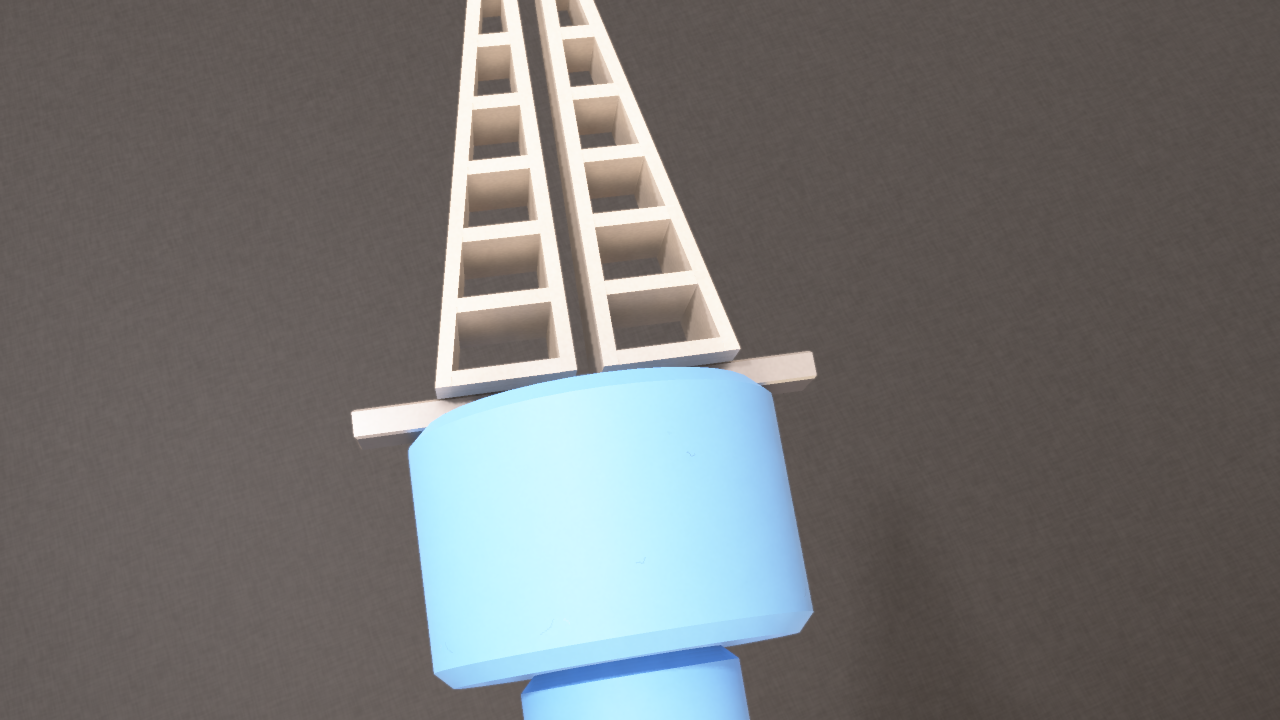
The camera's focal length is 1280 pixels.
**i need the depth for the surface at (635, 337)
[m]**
Approx. 1.20 m.

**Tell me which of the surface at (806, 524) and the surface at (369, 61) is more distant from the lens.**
The surface at (369, 61).

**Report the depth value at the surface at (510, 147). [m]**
Approx. 1.29 m.

